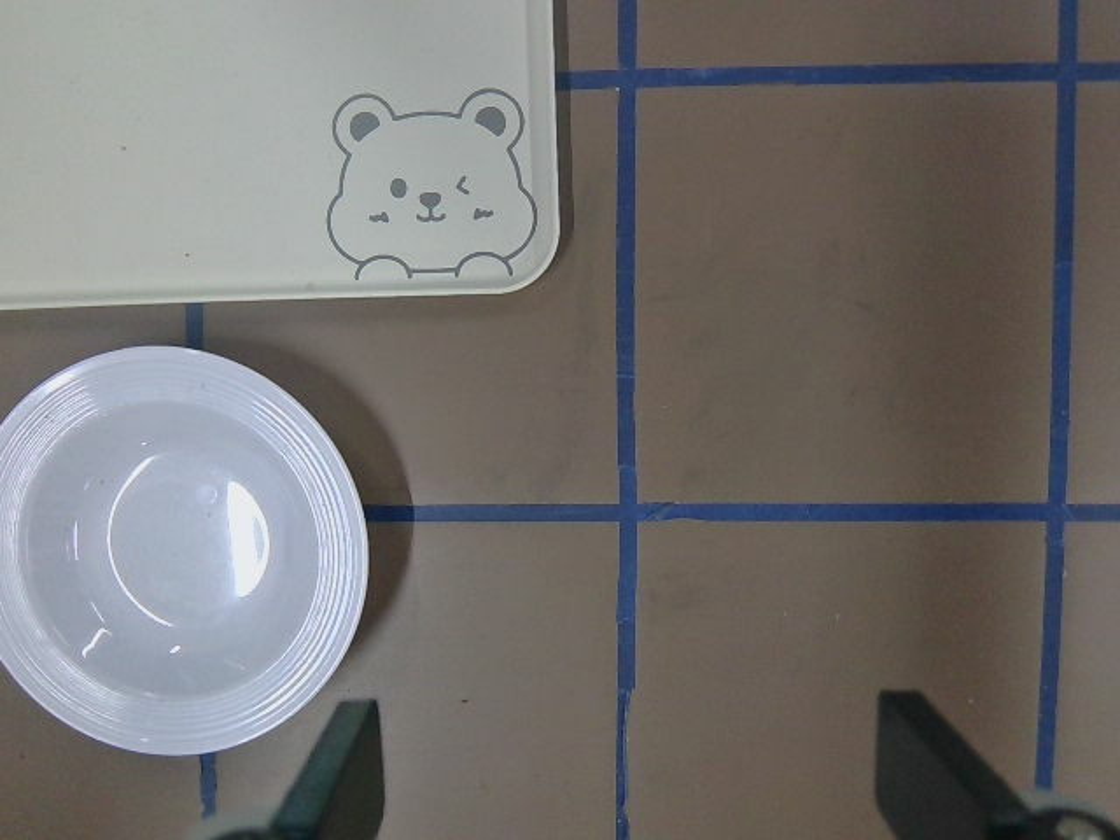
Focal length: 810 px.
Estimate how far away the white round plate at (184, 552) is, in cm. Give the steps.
Physical size ≈ 22.3 cm
Edge pixels: (183, 349), (183, 753)
Size in the image = 753 - 349 = 404 px
Depth = focal length * physical size / size in the image = 810 * 22.3 / 404 = 44.7 cm
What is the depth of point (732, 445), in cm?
45.2
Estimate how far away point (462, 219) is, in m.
0.444
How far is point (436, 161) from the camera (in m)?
0.442
